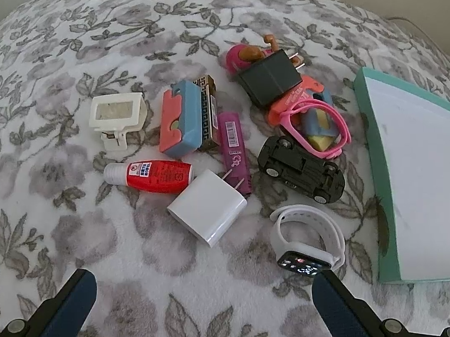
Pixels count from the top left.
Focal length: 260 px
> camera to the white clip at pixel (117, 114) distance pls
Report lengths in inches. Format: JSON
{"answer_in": 8.4}
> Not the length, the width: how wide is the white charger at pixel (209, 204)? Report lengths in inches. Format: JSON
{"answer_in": 1.6}
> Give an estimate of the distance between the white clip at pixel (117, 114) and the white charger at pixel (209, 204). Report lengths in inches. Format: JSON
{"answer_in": 4.7}
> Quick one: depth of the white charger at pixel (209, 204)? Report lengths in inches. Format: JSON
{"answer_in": 7.0}
